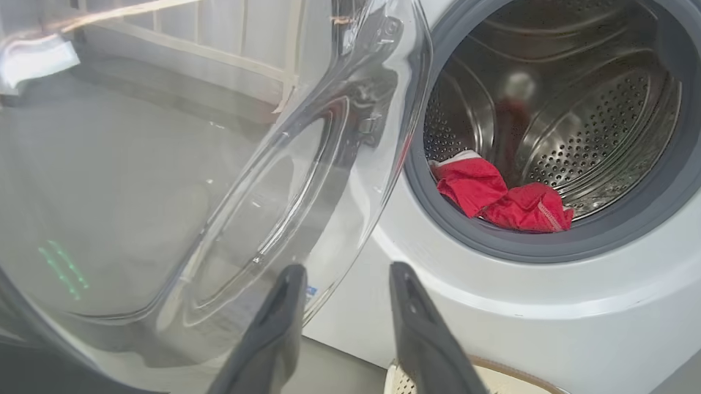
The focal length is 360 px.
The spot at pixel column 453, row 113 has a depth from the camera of 0.771 m.
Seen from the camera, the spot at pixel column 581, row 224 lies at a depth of 0.461 m.
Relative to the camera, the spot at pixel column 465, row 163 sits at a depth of 0.521 m.
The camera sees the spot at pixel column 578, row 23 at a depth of 0.646 m.
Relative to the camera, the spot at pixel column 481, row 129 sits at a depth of 0.767 m.
